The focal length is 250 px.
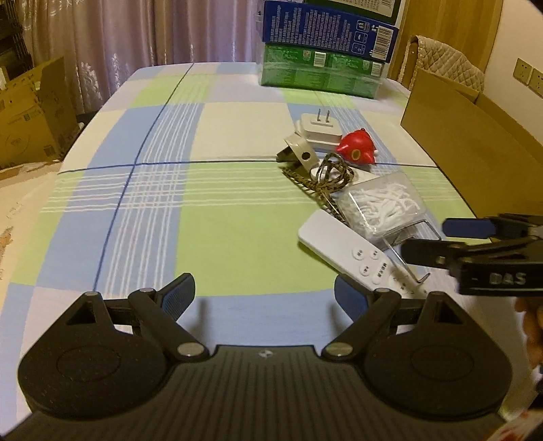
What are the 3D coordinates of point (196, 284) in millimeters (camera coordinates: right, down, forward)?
(-55, 54, 191)

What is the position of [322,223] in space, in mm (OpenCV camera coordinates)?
(49, 7, 216)

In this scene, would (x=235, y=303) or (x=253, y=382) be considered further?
(x=235, y=303)

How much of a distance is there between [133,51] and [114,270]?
58.62 inches

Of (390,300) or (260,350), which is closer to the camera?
(260,350)

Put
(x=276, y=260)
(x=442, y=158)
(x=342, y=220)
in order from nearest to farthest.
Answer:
(x=276, y=260) < (x=342, y=220) < (x=442, y=158)

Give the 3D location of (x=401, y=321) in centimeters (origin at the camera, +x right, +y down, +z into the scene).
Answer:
(5.4, 4.2, 8.4)

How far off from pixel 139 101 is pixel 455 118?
0.55 metres

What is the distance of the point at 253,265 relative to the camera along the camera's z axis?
208 mm

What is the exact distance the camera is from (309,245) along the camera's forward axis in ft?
0.68

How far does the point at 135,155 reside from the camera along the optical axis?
0.30 metres

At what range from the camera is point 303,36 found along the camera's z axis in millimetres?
392

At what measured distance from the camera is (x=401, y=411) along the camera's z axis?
35mm

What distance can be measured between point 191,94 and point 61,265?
1.238 ft

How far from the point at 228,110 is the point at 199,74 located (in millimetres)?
211

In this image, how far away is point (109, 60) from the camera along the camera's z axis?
42.56 inches

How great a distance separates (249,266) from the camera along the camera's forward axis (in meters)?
0.21

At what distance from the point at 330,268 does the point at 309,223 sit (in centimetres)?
4.3

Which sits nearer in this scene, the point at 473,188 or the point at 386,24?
the point at 473,188

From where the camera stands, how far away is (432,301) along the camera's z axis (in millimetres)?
77

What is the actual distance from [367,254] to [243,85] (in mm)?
426

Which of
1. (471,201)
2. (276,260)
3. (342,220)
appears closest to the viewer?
(276,260)

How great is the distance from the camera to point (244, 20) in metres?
1.08
